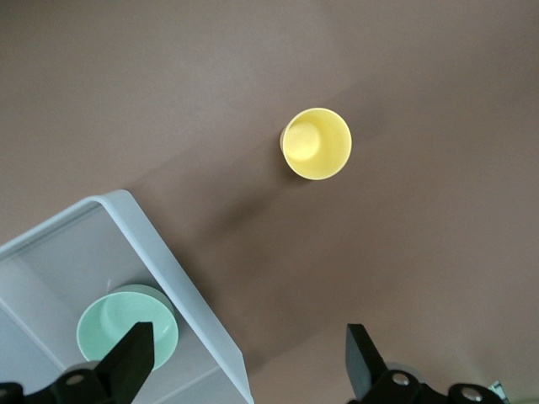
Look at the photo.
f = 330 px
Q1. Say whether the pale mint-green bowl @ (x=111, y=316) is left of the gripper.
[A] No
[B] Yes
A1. B

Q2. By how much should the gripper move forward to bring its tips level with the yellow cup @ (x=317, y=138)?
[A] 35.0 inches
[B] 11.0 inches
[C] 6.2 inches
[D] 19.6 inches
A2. B

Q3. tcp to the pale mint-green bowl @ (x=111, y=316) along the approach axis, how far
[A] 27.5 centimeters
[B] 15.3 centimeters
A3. A

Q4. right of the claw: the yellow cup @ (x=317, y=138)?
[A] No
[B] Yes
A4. B

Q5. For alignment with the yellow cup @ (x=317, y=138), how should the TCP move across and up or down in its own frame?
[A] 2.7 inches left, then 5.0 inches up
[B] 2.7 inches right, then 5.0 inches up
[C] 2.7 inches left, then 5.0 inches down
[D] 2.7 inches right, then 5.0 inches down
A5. B

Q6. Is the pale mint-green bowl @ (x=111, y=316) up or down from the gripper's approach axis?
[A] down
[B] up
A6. A

